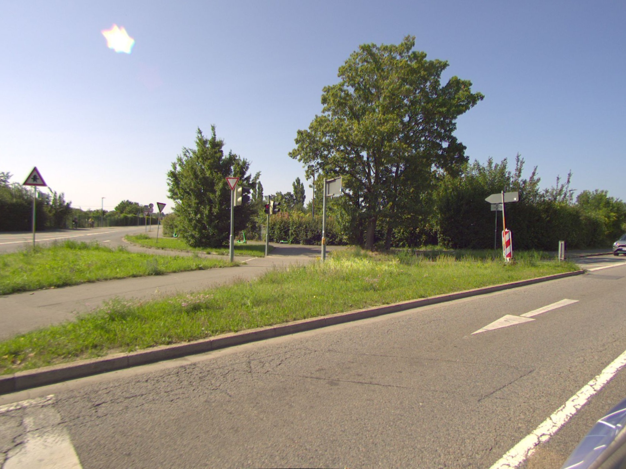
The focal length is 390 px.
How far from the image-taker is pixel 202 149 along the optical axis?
24.2 m

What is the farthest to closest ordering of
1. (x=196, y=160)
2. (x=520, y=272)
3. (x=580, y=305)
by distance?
(x=196, y=160) → (x=520, y=272) → (x=580, y=305)

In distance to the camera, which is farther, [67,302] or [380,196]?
[380,196]

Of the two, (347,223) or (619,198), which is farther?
(619,198)

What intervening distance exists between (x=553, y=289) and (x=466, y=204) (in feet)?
60.9

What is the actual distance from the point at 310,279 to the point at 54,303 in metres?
5.54

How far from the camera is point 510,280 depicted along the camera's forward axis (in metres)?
11.4

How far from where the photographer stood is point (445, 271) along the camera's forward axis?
1253 centimetres

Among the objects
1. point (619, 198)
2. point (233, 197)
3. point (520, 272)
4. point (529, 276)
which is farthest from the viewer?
point (619, 198)

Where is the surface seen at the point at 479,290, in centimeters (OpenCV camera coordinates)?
(408, 134, 973)

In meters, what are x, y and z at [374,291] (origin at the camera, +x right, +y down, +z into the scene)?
(1.31, 1.18, 8.45)

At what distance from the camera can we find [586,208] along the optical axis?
3584 cm

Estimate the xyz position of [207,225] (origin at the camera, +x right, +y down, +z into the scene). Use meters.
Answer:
(-6.49, -0.55, 23.54)

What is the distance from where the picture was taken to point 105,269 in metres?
11.4

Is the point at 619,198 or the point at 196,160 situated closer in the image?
the point at 196,160

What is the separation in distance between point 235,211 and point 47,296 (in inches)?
695

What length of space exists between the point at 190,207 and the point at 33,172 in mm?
10583

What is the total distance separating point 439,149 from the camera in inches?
1050

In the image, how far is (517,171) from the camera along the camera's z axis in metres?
29.7

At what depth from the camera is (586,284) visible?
11689mm

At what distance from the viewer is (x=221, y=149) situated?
993 inches

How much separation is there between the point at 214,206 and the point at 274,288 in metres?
16.3

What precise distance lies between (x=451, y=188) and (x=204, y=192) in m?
18.8
